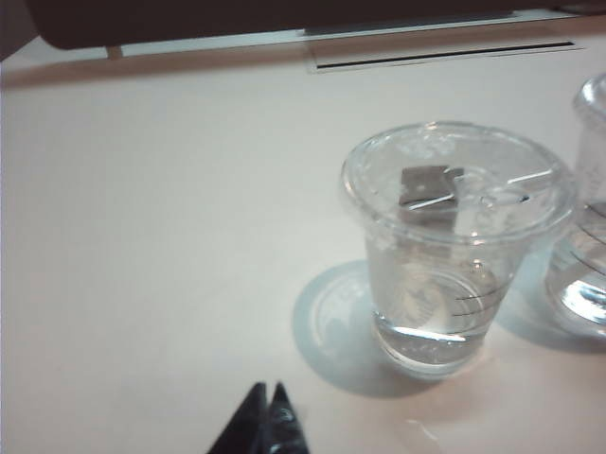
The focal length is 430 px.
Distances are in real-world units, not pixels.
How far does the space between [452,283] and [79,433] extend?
0.645ft

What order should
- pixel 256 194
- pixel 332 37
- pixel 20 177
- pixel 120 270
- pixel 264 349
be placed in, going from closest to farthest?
1. pixel 264 349
2. pixel 120 270
3. pixel 256 194
4. pixel 20 177
5. pixel 332 37

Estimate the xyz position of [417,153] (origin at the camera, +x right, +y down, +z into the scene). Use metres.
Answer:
(0.052, -0.037, 0.213)

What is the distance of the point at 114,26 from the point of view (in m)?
0.671

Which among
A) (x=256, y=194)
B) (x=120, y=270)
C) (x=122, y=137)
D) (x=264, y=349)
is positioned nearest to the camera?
(x=264, y=349)

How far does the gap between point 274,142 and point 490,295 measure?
1.007 feet

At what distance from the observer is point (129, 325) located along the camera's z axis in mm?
268

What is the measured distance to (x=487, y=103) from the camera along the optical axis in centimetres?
48.7

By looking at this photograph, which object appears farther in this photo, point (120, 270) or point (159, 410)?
point (120, 270)

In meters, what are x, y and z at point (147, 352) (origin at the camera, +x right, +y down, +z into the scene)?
(-0.096, 0.073, 0.252)

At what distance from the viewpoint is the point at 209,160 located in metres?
0.427

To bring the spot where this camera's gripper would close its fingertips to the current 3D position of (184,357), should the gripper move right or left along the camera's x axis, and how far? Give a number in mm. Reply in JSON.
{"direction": "left", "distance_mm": 64}

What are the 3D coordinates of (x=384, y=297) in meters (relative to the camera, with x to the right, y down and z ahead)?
(0.035, 0.033, 0.205)

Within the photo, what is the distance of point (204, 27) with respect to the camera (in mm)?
684

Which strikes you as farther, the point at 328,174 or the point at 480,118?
the point at 480,118

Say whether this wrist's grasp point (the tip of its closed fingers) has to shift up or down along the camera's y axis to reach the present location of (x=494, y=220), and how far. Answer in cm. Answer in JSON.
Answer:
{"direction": "up", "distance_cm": 4.1}

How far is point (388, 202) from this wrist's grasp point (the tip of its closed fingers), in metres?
0.111

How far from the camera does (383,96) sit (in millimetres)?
523

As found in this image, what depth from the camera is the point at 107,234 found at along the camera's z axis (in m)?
0.343

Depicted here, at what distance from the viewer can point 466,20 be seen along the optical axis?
2.403 feet

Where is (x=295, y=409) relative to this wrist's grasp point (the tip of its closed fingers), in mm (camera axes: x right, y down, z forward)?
(2, 54, 125)

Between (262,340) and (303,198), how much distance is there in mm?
146

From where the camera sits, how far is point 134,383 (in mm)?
237

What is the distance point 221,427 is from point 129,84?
537mm

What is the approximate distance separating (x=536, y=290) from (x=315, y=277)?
139 mm

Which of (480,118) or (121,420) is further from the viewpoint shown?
(480,118)

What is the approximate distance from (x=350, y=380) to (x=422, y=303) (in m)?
0.067
